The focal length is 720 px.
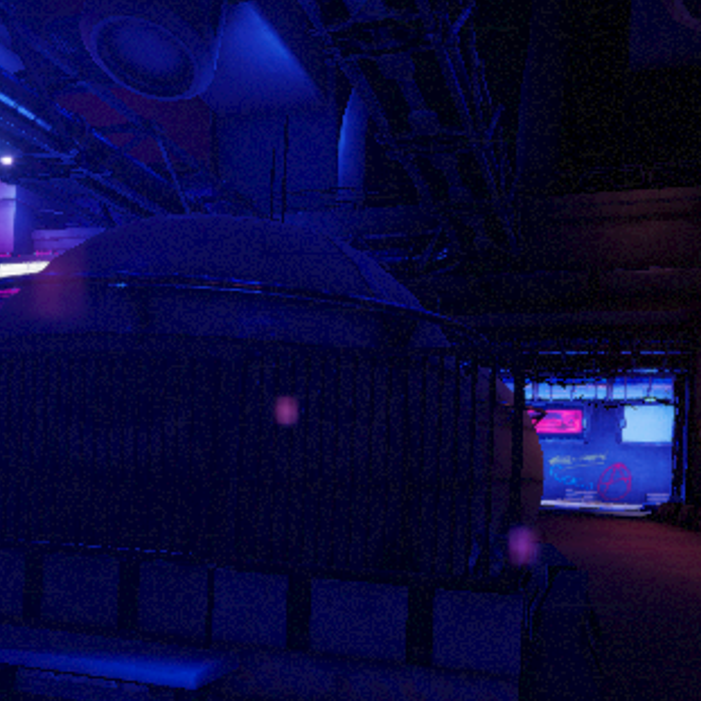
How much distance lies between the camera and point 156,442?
7500mm

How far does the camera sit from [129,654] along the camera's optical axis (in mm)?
4713

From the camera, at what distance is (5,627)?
5399 millimetres

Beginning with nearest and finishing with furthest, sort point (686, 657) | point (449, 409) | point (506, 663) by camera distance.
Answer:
point (506, 663) < point (686, 657) < point (449, 409)

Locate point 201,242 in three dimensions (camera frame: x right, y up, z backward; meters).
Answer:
(-1.74, 1.20, -8.99)

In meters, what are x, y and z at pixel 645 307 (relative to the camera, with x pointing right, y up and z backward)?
(13.34, 1.74, -32.53)

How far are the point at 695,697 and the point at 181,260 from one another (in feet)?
22.9

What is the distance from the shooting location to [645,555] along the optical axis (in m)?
16.7

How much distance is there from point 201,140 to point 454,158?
102 ft

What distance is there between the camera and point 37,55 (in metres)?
59.1

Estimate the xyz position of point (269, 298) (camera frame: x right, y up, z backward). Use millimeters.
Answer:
(-897, 520, -8423)

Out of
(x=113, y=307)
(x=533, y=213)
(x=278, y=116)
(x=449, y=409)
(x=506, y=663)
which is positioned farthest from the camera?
(x=278, y=116)

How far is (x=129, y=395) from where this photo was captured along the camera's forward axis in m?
7.68

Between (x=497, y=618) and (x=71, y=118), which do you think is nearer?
(x=497, y=618)

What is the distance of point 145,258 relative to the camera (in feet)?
28.9

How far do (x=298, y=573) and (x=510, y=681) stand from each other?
6.03 ft

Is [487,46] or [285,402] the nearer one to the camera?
[285,402]

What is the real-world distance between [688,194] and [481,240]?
1129 cm

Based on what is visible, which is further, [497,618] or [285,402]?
[285,402]

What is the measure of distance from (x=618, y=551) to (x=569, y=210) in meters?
21.0

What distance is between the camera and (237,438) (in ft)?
19.6

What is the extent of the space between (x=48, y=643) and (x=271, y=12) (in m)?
39.6

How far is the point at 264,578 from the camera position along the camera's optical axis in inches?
221
